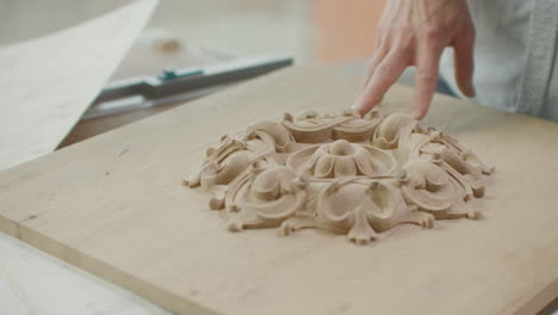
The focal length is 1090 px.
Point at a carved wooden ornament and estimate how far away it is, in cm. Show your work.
Position in the image: (341, 175)
Edges: (186, 183), (491, 171)
Apparent size = sqrt((491 - 186)^2 + (183 - 171)^2) = 305 px
Actual size: about 29.0 cm
Distance from the camera = focal length * actual size / apparent size = 1090 * 29.0 / 305 = 103.6 cm
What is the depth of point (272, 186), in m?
0.99
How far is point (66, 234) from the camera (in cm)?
98.9
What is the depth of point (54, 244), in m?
0.98
